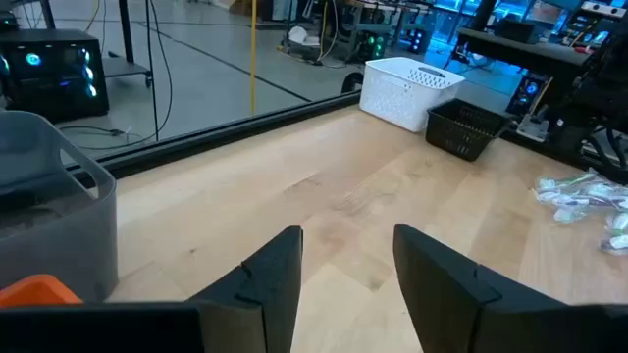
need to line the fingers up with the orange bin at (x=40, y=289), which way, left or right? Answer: Going by the photo, left.
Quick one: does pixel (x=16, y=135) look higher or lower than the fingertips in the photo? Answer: In the photo, pixel (x=16, y=135) appears higher than the fingertips.
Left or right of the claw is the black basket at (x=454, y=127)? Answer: My answer: right.
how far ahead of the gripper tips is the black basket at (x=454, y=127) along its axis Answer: 15.5 inches in the pointing direction.
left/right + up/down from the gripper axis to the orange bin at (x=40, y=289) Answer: The sideways and vertical offset from the gripper's axis to the orange bin at (x=40, y=289) is 5.5 inches to the left and 1.7 inches down.
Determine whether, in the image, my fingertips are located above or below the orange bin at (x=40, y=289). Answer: In the image, the fingertips are above the orange bin at (x=40, y=289).
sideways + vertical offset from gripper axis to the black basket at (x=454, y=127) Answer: You'd move 8.0 inches to the right and 1.4 inches down.
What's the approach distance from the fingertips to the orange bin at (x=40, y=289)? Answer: Close to 0.9 inches.
